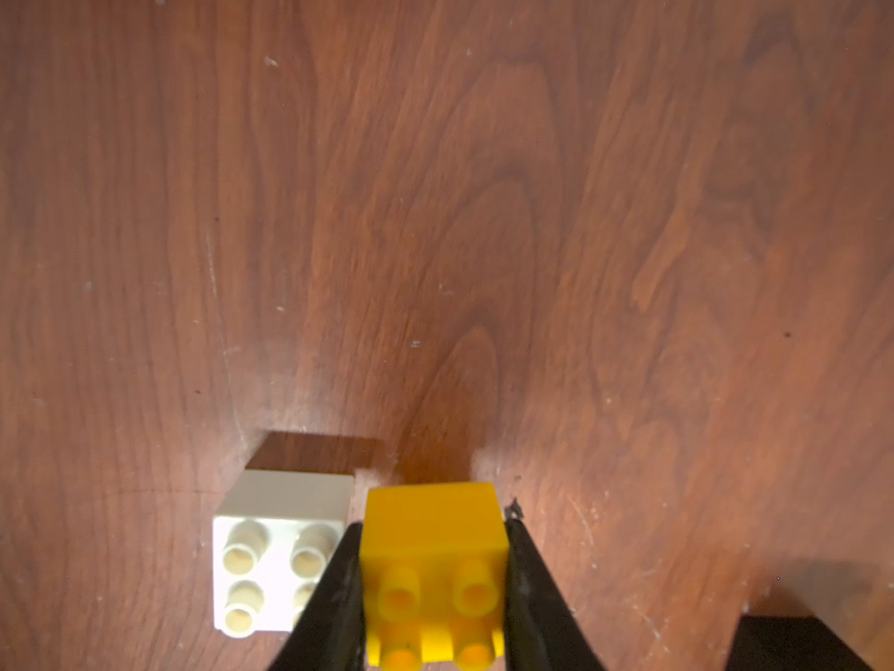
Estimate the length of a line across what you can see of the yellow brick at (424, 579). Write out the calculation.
Real span ≈ 2.8 cm
Endpoints: (363, 583), (504, 576)
Span in the image = √((504 − 363)² + (583 − 576)²) = 141 px
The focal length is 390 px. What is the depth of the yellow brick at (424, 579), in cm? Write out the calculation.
Distance = focal length × real span / span in the image = 390 × 2.8 / 141 = 7.7 cm
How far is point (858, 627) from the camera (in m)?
0.145
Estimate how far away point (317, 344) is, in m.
0.103
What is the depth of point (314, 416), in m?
0.107
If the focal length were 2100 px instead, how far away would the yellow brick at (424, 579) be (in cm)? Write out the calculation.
Distance = focal length × real span / span in the image = 2100 × 2.8 / 141 = 41.7 cm
